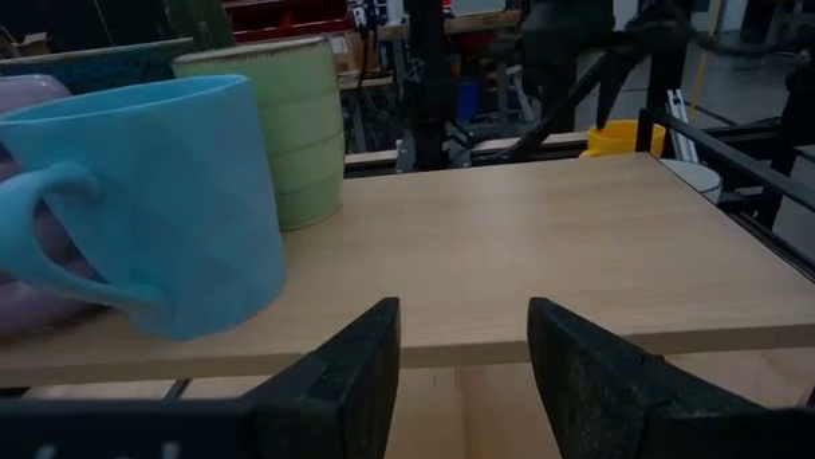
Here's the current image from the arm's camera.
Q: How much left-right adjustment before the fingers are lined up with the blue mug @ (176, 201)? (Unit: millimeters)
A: Looks like 105 mm to the left.
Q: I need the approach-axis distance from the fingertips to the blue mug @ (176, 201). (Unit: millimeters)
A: That'd be 58 mm.
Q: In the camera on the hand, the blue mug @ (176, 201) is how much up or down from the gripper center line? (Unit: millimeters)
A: Move 16 mm up.
